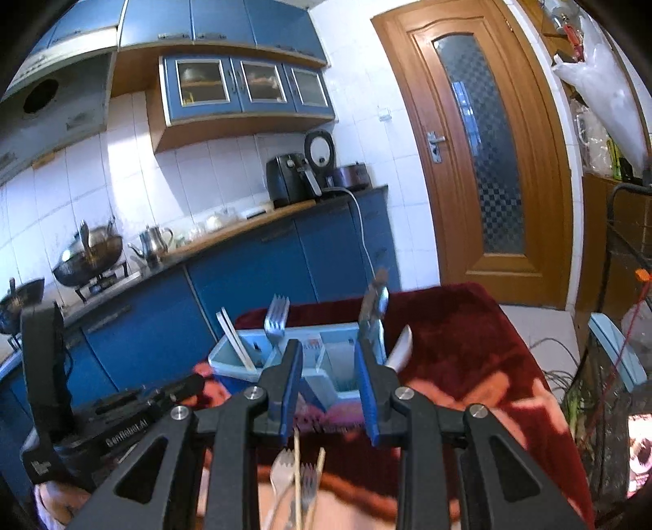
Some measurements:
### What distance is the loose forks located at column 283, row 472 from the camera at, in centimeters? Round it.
~20cm.

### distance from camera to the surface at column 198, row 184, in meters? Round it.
~1.10m.

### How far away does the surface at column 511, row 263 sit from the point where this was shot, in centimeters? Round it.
~112cm.

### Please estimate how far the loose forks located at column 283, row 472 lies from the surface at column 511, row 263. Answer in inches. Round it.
~57in.

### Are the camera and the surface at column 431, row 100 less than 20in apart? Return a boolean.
False

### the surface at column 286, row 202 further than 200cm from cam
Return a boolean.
False

